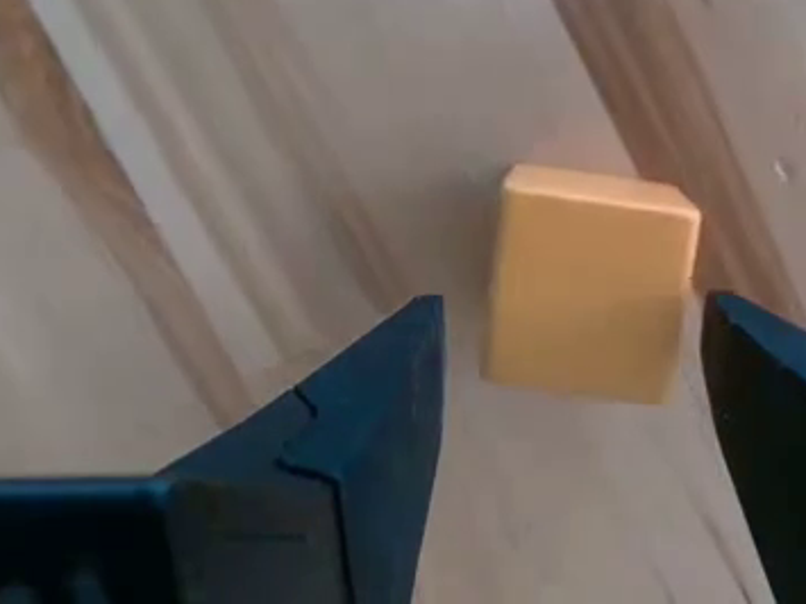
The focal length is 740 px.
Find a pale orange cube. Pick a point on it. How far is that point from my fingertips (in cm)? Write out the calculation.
Where the fingertips would meet: pixel (581, 322), depth ≈ 10.9 cm
Pale orange cube: pixel (600, 230), depth ≈ 10.8 cm
Ahead = object depth - fingertip depth = 10.8 - 10.9 = -0.1 cm
Right of the fingertips ≈ 0.3 cm
Down from the fingertips ≈ -1.4 cm
Straight-line distance = √(ahead² + right² + down²) = √((-0.1)² + 0.3² + (-1.4)²) = 1.4 cm
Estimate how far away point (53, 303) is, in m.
0.148
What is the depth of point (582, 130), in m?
0.136
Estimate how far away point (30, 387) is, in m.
0.152
